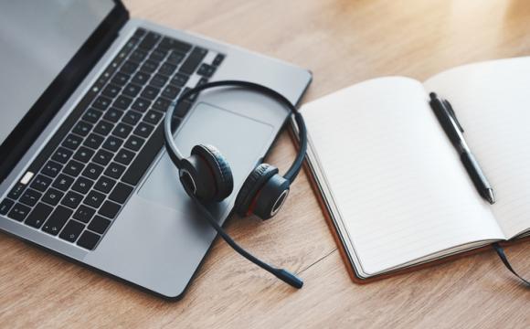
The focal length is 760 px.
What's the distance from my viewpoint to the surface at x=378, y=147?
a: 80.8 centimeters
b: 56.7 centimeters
a
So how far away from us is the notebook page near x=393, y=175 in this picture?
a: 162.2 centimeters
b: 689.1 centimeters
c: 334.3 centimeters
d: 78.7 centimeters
d
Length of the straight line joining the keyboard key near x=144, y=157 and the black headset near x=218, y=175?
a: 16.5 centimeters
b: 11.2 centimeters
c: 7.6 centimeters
b
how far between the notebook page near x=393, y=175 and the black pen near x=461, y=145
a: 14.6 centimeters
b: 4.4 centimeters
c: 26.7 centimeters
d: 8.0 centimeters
d
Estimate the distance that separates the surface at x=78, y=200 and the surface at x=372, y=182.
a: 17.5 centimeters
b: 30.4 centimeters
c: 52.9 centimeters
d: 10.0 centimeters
b
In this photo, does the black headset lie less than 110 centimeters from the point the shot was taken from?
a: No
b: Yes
b
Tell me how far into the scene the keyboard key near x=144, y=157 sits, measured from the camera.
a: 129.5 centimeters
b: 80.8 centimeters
b
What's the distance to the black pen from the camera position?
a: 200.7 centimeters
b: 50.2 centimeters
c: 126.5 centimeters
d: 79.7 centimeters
d
